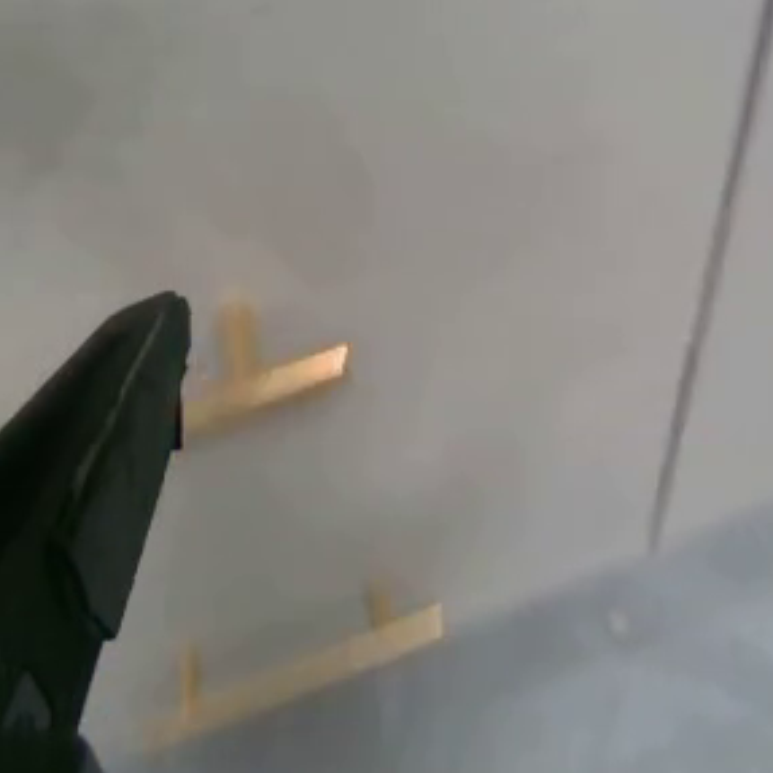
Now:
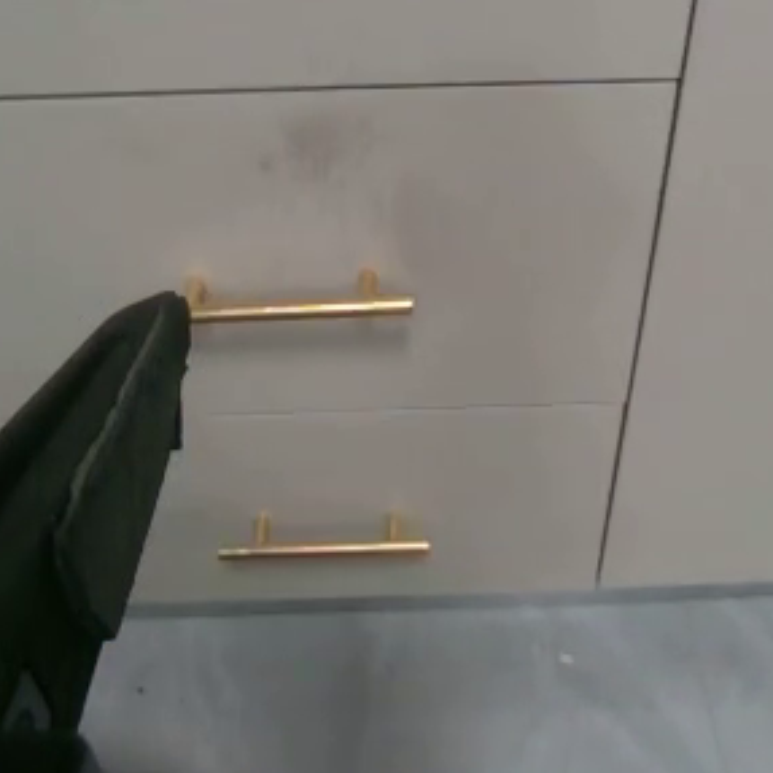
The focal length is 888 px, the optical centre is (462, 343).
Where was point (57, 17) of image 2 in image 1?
out of view
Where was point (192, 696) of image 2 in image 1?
out of view
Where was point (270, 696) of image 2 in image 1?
out of view
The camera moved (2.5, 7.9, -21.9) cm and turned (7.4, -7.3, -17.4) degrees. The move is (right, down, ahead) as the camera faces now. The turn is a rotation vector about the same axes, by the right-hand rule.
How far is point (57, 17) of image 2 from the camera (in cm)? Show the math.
Same point in image 1: out of view, so can't triangulate
Depth by eye ≈ 39.7 cm
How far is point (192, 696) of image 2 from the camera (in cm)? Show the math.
Same point in image 1: out of view, so can't triangulate
Depth by eye ≈ 76.6 cm
